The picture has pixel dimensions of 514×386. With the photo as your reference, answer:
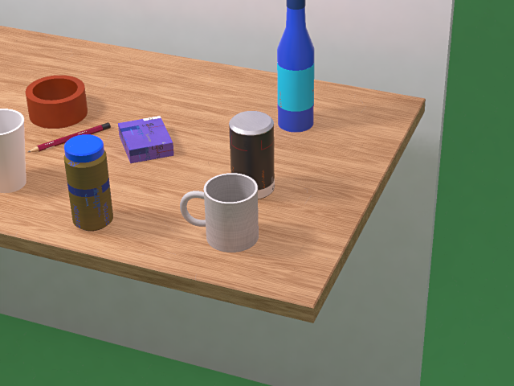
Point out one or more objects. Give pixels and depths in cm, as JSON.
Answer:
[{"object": "mug", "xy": [227, 217], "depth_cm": 153.0}]

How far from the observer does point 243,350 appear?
2.582 m

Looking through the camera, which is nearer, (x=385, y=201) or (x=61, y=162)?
(x=61, y=162)

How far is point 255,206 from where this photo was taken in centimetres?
154.7

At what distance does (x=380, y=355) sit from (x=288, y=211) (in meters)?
0.880

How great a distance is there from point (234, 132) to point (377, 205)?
0.671m

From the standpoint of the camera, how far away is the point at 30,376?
2651mm

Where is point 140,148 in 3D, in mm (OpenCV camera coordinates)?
(-185, -71, 1749)

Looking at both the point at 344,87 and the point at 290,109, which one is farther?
the point at 344,87

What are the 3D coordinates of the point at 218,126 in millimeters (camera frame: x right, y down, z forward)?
(-64, -111, 1848)

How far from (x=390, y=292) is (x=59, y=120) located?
84.2 cm

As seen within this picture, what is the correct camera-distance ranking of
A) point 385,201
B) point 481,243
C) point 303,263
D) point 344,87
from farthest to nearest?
point 481,243
point 385,201
point 344,87
point 303,263

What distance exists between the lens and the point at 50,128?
72.90 inches

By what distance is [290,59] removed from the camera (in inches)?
69.02

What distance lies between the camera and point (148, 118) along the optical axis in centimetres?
182.3

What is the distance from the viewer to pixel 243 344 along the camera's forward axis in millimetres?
2571

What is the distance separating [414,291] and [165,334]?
2.179 ft

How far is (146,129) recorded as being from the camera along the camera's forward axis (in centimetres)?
179.6
